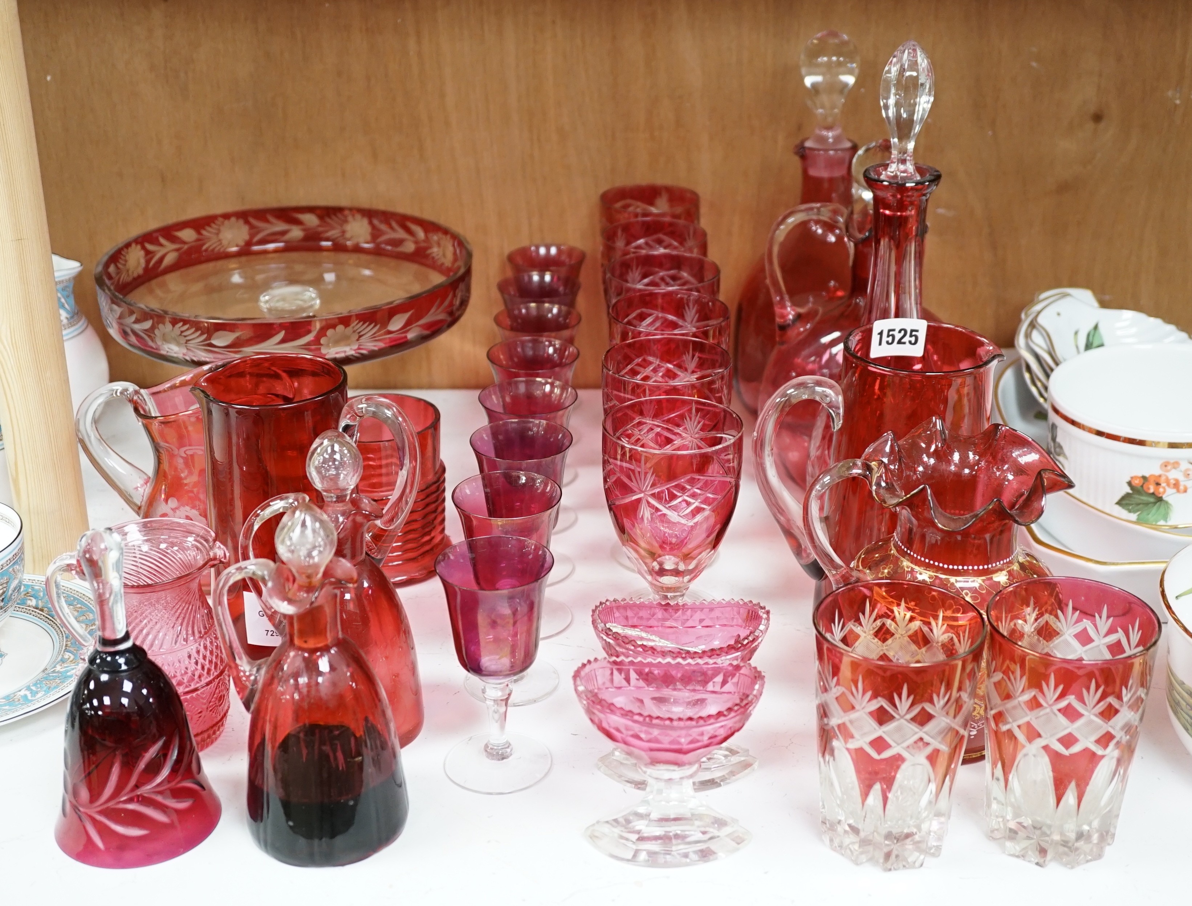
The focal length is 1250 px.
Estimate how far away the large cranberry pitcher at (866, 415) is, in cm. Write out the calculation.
Edge pixels: (778, 525), (995, 345)
Physical span: about 20.3 cm
Span in the image = sqrt((995 - 778)^2 + (525 - 345)^2) = 282 px
Depth = focal length * physical span / span in the image = 1250 * 20.3 / 282 = 90.0 cm
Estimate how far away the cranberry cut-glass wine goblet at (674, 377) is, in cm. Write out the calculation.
Edge pixels: (601, 375), (732, 367)
Physical span: about 10.9 cm
Span in the image = sqrt((732 - 601)^2 + (375 - 367)^2) = 131 px
Depth = focal length * physical span / span in the image = 1250 * 10.9 / 131 = 104.0 cm
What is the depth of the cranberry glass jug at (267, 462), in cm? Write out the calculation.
Edge pixels: (330, 361), (244, 650)
Physical span: about 20.3 cm
Span in the image = sqrt((330 - 244)^2 + (650 - 361)^2) = 302 px
Depth = focal length * physical span / span in the image = 1250 * 20.3 / 302 = 84.0 cm
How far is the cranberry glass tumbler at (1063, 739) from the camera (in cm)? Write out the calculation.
Edge pixels: (1068, 576), (1068, 867)
Physical span: about 16.4 cm
Span in the image = 867 - 576 = 291 px
Depth = focal length * physical span / span in the image = 1250 * 16.4 / 291 = 70.4 cm
